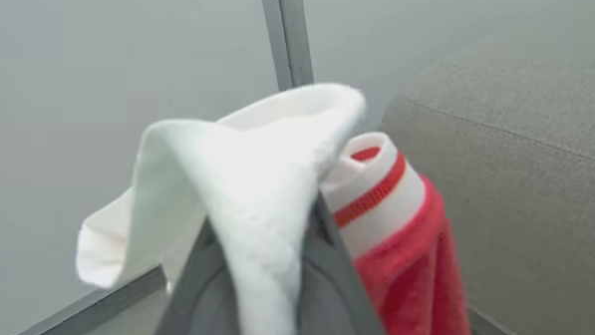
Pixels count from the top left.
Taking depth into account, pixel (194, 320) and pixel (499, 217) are 46 centimeters apart.
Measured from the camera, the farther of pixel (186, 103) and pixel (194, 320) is pixel (186, 103).
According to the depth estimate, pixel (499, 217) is 48 centimeters from the camera.
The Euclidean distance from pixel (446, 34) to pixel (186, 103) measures 61 centimeters.
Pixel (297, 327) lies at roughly 7 centimeters from the camera.
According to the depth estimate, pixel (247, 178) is 8 centimeters from the camera.
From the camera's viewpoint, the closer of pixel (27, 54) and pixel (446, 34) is pixel (27, 54).
